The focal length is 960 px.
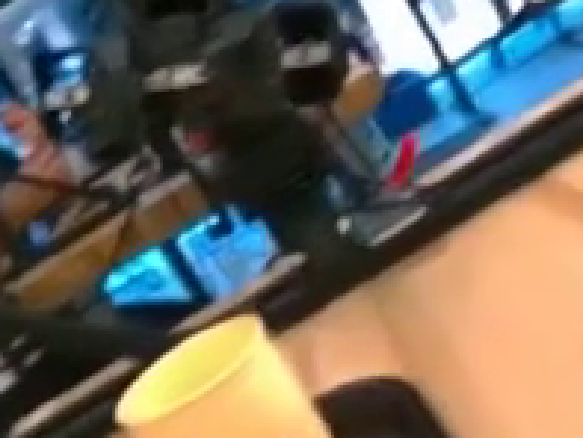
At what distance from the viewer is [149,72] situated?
562 millimetres

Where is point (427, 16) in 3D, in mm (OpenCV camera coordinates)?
(699, -1016, 5052)

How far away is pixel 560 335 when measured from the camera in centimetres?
50.9

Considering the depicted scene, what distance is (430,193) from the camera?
78.9cm

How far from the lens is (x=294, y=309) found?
2.519 ft

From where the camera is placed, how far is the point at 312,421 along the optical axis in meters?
0.492

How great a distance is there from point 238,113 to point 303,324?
228mm

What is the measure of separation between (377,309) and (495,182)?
0.158m

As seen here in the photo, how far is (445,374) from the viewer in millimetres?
544

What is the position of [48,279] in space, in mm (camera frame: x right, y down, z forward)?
(-492, 127, 1981)

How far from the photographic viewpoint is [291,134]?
73.4cm

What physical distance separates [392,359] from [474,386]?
0.099 m

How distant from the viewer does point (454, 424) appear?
0.483 meters

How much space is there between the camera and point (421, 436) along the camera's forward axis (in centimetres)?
45.2

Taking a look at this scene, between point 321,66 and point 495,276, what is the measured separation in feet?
0.583

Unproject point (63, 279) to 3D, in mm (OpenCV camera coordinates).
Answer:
(-464, 128, 1988)

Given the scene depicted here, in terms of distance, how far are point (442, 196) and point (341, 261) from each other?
3.84 inches
